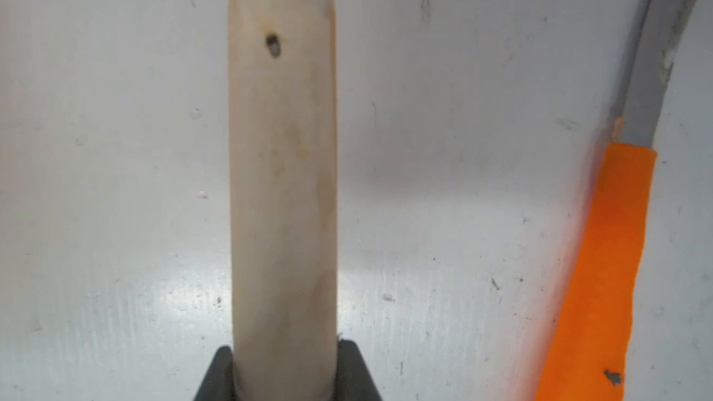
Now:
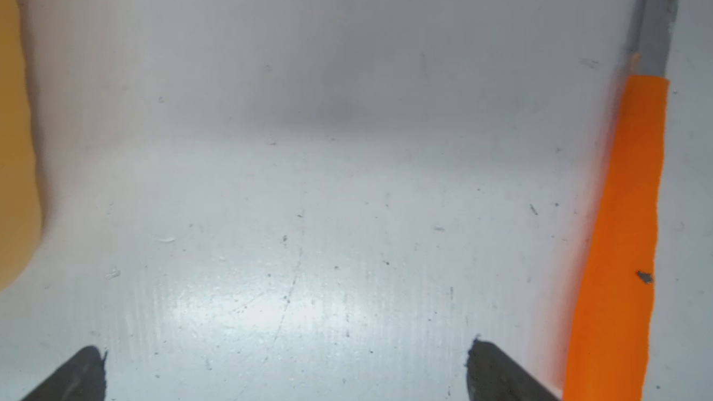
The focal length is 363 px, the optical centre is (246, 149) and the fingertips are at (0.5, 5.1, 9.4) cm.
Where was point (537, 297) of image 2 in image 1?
[496, 377]
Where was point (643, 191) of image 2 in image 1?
[618, 278]
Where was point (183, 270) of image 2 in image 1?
[109, 328]
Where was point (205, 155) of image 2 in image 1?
[130, 205]
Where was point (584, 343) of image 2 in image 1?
out of view
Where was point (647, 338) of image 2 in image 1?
out of view
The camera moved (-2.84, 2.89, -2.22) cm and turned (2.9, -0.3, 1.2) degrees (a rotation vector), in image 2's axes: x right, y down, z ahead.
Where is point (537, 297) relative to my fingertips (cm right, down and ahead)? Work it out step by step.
Same point in image 1: (496, 377)
Lens distortion: small
Without the rotation = (496, 377) rotated by (-2.9, 0.3, -1.2) degrees = (512, 399)
Parallax in y = 399 - 297 = 102 px
Pixels from centre = 399 - 149 = 250 px
Depth = (focal length * move down - pixels from centre * move ahead) / parallax = (363 * 2.89 - 250 * (-2.22)) / 102 = (1049.07 - (-555)) / 102 = 1604.07 / 102 = 15.7 cm
Right of the camera ≈ 12.6 cm
Down from the camera ≈ 6.0 cm
Offset = (right, down, depth) - fingertips = (12.6, 6.0, 15.7) - (0.5, 5.1, 9.4) = (12.1, 0.9, 6.3) cm
Between the fingers? no
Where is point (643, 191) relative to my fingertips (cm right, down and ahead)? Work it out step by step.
Same point in image 1: (618, 278)
Lens distortion: small
Without the rotation = (618, 278) rotated by (-2.9, 0.3, -1.2) degrees = (632, 292)
Parallax in y = 292 - 191 = 101 px
Pixels from centre = 292 - 149 = 143 px
Depth = (focal length * move down - pixels from centre * move ahead) / parallax = (363 * 2.89 - 143 * (-2.22)) / 101 = (1049.07 - (-317.46)) / 101 = 1366.53 / 101 = 13.5 cm
Right of the camera = (x - centre x) * depth / focal length = (643 - 246) * 13.5 / 363 = 14.8 cm
Down from the camera = (y - centre y) * depth / focal length = (191 - 149) * 13.5 / 363 = 1.6 cm
Offset = (right, down, depth) - fingertips = (14.8, 1.6, 13.5) - (0.5, 5.1, 9.4) = (14.3, -3.5, 4.1) cm
Between the fingers? no
